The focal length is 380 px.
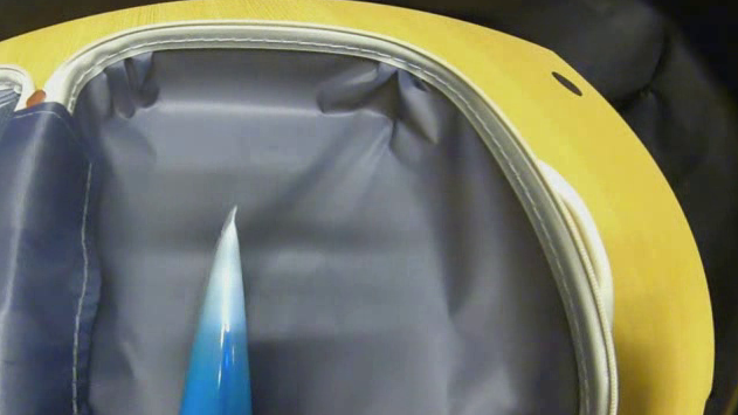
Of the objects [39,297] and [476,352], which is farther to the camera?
[476,352]

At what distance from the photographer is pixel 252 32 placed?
0.186 meters

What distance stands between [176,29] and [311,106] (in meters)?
0.100

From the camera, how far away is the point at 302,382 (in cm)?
13.8

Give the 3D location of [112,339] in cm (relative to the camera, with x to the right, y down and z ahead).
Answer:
(-10.3, 6.1, 11.6)

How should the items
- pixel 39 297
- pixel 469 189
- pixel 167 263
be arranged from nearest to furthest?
pixel 39 297
pixel 167 263
pixel 469 189

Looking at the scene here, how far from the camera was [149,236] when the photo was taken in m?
0.151

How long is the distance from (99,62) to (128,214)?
3.93 inches

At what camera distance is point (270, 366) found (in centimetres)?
13.7

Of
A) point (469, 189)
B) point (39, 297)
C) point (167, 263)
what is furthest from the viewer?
point (469, 189)

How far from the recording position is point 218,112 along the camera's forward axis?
21.1 centimetres

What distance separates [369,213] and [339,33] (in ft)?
0.396

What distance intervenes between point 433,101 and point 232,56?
0.383 ft

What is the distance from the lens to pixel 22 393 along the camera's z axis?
53 mm

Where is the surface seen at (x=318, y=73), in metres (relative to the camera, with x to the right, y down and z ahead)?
(-0.023, -0.094, 0.216)

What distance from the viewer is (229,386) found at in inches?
4.09

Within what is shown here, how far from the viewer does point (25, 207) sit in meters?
0.085

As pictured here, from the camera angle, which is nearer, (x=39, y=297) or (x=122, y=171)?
(x=39, y=297)

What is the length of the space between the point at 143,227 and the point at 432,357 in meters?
0.157

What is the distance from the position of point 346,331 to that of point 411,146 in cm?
12.8

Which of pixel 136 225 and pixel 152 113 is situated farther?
pixel 152 113

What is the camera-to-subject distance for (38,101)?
11.0 centimetres

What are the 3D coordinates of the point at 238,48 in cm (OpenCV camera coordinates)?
(-6.3, -10.7, 18.9)
